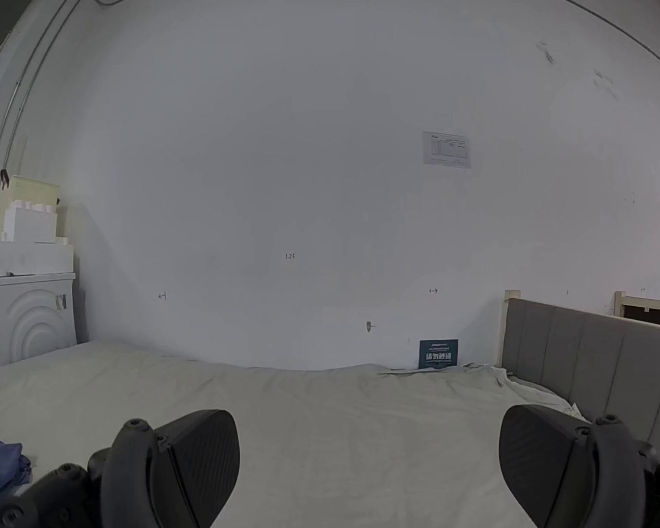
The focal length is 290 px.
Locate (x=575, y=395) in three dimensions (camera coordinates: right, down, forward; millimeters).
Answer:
(652, 359, 533)

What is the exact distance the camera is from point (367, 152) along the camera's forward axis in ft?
3.919

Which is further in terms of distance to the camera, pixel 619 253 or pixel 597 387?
pixel 619 253

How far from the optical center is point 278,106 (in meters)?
1.232

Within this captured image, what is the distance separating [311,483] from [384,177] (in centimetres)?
111.4

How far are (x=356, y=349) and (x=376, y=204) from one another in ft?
2.023

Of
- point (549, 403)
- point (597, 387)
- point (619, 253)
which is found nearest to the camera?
point (597, 387)

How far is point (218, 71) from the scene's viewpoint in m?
1.264

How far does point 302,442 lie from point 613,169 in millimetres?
2020

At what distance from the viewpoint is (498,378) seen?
2.777 ft

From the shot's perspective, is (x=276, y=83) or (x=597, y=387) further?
(x=276, y=83)

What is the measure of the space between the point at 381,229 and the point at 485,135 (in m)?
0.692

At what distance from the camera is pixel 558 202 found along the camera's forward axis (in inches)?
43.77

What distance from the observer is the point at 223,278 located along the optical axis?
48.67 inches

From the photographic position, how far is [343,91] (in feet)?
3.960

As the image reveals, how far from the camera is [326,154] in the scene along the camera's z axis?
1209 mm

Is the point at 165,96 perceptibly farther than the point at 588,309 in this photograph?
Yes

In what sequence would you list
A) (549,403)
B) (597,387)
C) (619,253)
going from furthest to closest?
1. (619,253)
2. (549,403)
3. (597,387)

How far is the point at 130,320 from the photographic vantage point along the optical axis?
1.278 m

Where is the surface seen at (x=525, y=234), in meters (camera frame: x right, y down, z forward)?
(0.898, -0.146, 1.129)

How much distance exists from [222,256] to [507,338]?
1.264 m

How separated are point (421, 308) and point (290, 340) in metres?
0.574

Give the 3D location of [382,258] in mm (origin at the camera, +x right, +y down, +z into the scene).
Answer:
(216, -23, 1185)
